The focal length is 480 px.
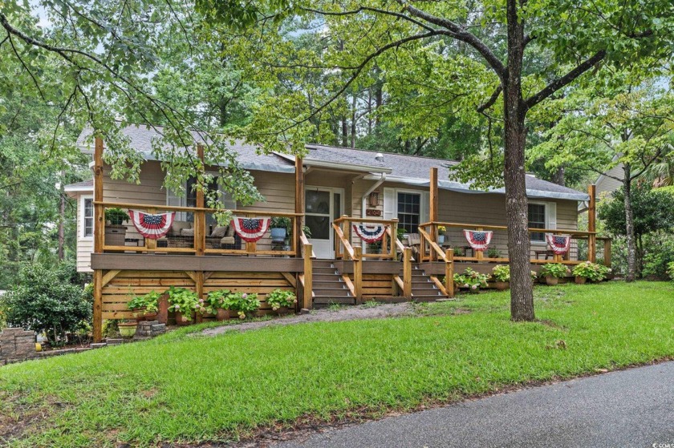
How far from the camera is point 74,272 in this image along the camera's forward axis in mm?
17234

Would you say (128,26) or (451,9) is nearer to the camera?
(128,26)

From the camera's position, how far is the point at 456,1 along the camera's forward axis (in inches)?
346

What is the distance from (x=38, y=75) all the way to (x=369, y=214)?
927 cm

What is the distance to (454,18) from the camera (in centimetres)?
921

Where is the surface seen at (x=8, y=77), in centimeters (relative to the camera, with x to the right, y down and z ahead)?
(-349, -156, 511)

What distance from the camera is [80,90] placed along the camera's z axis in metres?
4.70

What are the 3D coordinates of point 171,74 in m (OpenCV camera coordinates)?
(-5.06, -4.55, 14.70)

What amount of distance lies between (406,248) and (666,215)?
843 cm

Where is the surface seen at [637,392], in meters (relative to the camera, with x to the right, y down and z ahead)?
(2.77, 1.55, 4.44)

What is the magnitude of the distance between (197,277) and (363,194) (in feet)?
17.0

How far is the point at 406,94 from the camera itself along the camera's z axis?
9.07 m

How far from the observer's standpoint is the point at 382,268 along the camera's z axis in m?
10.9

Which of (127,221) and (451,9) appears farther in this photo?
(127,221)

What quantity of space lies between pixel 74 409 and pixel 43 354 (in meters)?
4.83

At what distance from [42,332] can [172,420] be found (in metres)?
7.29

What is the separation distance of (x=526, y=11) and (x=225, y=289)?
23.3 feet

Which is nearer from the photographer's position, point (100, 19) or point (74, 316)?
point (100, 19)

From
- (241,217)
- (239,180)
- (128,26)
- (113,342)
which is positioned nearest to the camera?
(128,26)

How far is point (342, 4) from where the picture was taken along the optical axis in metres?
7.72

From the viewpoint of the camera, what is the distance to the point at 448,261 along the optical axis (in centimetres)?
1122

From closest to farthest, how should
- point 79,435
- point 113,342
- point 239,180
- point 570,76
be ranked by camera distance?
point 79,435, point 239,180, point 570,76, point 113,342

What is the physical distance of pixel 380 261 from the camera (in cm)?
1094
